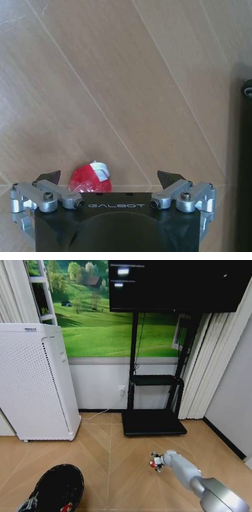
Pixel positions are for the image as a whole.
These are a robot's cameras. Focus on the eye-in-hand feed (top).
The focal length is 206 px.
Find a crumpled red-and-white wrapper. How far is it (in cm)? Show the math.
Pixel: (90, 179)
Opposite edges: (71, 177), (109, 176)
Size in the image = sqrt((109 - 71)^2 + (177 - 176)^2) = 38 px
Physical size ≈ 4.6 cm
Depth = focal length * physical size / size in the image = 206 * 4.6 / 38 = 24.9 cm
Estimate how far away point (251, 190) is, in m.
0.44
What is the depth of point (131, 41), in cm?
30.5
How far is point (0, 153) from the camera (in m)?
0.23
